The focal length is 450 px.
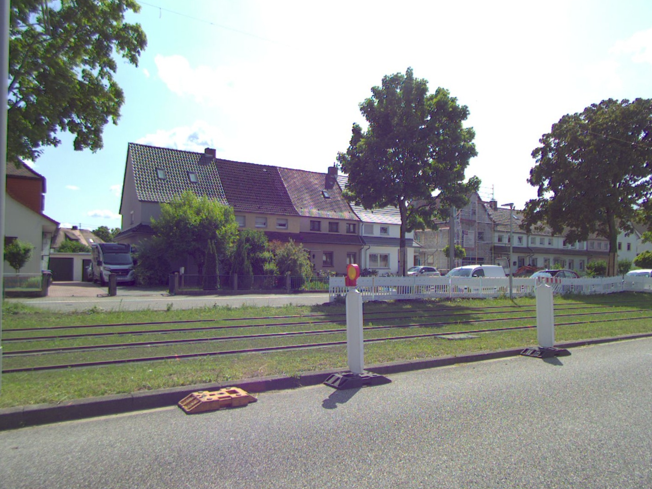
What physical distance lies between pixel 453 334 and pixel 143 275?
22800 mm

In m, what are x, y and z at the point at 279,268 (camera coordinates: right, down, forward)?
(-3.15, 1.58, 29.85)

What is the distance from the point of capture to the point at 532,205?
105ft

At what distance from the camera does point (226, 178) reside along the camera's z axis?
37.1 metres

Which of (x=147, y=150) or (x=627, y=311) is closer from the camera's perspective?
(x=627, y=311)

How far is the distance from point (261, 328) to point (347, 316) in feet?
14.7

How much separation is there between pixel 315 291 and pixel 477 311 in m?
11.5

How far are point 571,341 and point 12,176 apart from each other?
28.2m

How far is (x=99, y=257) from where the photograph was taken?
89.8 feet

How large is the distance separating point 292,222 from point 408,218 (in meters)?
16.5

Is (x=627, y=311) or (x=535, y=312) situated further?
(x=627, y=311)

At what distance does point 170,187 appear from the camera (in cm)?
3298

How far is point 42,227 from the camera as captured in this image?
28.6m

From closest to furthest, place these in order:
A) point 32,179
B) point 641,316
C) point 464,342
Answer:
point 464,342 → point 641,316 → point 32,179

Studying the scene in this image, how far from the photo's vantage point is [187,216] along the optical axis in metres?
27.8

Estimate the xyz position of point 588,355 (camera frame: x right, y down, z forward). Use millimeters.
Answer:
(4327, 1769, 7696)

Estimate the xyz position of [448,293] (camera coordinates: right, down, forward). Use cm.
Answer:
(537, 209, 2009)

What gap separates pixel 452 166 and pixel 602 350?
1415 cm

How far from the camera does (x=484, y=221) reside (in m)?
50.7

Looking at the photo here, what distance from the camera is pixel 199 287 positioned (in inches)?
899

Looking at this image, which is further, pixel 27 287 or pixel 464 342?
pixel 27 287

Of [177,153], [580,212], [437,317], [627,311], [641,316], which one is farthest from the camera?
[177,153]

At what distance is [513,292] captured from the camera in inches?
891
